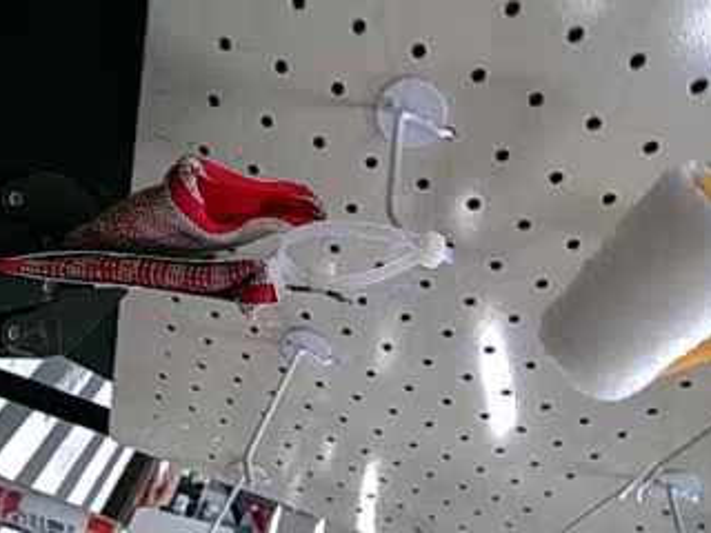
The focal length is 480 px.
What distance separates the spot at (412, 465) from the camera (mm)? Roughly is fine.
392mm.
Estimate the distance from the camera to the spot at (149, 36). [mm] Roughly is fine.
228mm.
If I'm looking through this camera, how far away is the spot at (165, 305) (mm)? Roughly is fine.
328mm.
